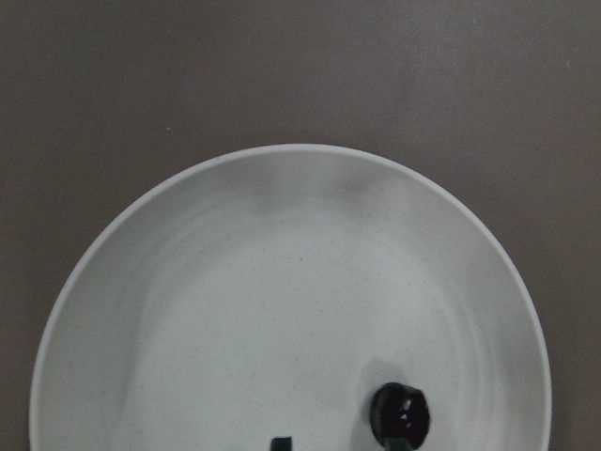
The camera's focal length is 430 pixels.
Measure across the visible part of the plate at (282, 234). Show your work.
Actual span ~ 18.1 cm
Edges: (58, 297), (530, 297)
Apparent span = 530 - 58 = 472 px
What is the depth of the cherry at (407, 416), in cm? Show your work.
Actual span ~ 2.4 cm
Edges: (369, 416), (429, 416)
Apparent span = 429 - 369 = 60 px
Depth = focal length * actual span / apparent span = 430 * 2.4 / 60 = 17.2 cm
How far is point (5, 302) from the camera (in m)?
0.183
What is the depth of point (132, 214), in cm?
16.3
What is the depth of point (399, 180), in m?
0.177
